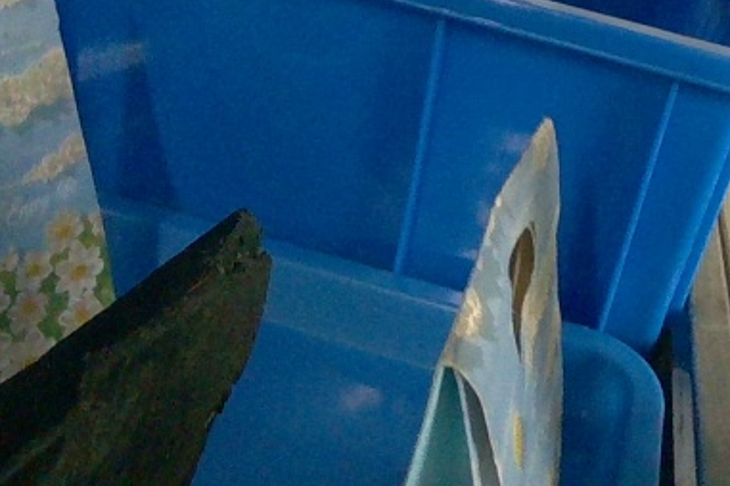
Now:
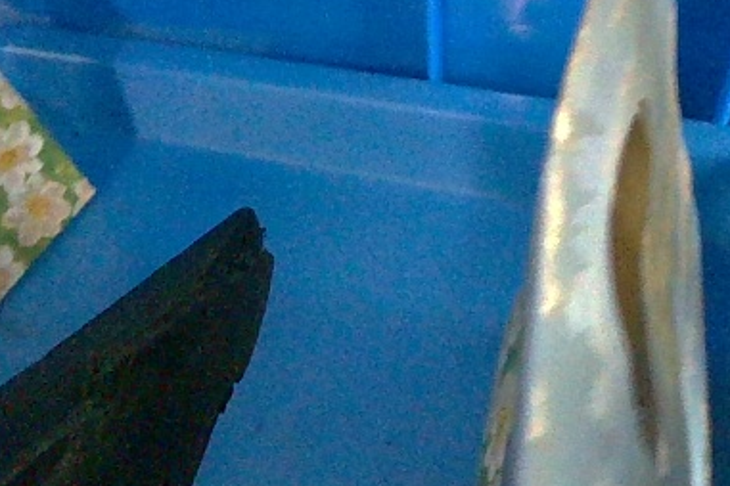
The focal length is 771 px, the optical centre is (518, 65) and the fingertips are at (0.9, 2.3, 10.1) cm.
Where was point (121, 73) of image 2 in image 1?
[163, 233]
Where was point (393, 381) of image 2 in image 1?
out of view
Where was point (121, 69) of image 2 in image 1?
[163, 231]
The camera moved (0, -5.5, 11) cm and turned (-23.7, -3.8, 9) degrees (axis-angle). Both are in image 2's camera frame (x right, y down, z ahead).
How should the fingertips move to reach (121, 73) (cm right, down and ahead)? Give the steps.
Same point in image 1: (163, 233)
Lens distortion: small
Corrected for the turn = (163, 233) rotated by (23.7, 3.8, -9) degrees = (233, -42)
Shift in y = -42 - 73 = -115 px
Pixels from centre = -42 - 65 = -107 px
Depth = (focal length * move down - pixels from centre * move ahead) / shift = (771 * (-5.5) - (-107) * 11) / (-115) = (-4240.5 - (-1177)) / (-115) = -3063.5 / (-115) = 26.6 cm
Right of the camera = (x - centre x) * depth / focal length = (121 - 518) * 26.6 / 771 = -13.7 cm
Down from the camera = (y - centre y) * depth / focal length = (73 - 65) * 26.6 / 771 = 0.3 cm
Offset = (right, down, depth) - fingertips = (-13.7, 0.3, 26.6) - (0.9, 2.3, 10.1) = (-14.6, -2.0, 16.5) cm
Would closing now pinch that exact spot? no
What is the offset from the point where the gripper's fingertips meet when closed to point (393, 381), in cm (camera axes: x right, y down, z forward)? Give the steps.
Same point in image 1: out of view, so can't triangulate
Depth by eye: about 22.2 cm
Right of the camera = (x - centre x) * depth / focal length = (393 - 518) * 22.2 / 771 = -3.6 cm
Down from the camera = (y - centre y) * depth / focal length = (381 - 65) * 22.2 / 771 = 9.1 cm
Offset = (right, down, depth) - fingertips = (-3.6, 9.1, 22.2) - (0.9, 2.3, 10.1) = (-4.5, 6.8, 12.1) cm
Would closing now pinch that exact spot? no
